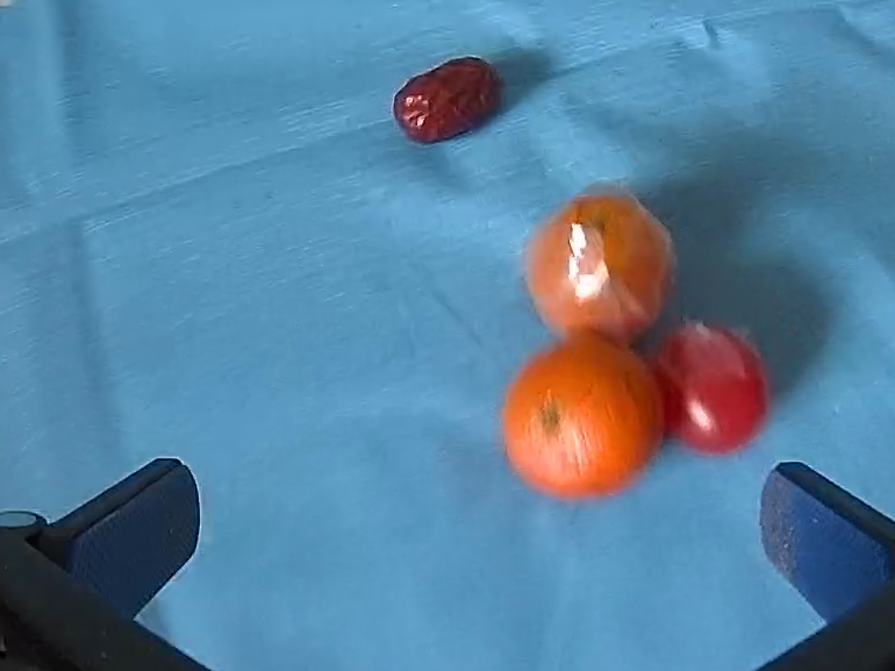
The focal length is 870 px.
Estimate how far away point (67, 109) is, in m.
0.256
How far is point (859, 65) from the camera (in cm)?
28.0
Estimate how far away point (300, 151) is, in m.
0.250
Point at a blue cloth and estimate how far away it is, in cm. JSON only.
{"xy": [160, 206], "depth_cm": 24.0}
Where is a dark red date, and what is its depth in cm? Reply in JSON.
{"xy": [446, 99], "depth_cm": 24.6}
